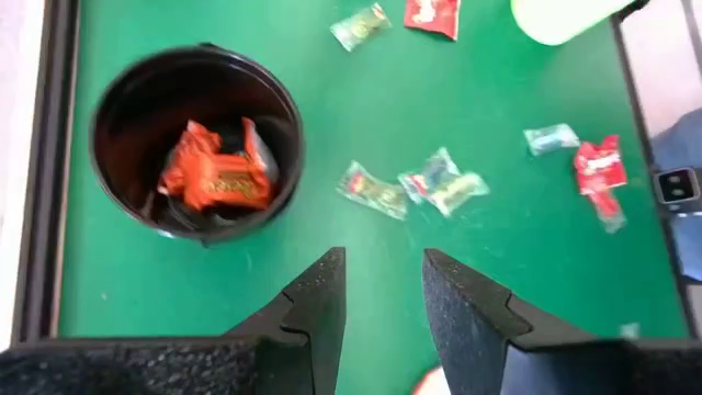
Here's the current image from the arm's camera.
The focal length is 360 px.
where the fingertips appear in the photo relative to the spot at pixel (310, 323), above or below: Above
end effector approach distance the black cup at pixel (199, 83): 22.2 centimeters
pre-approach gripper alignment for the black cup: Left: 14.4 centimeters, then up: 4.6 centimeters
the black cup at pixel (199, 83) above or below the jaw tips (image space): Above
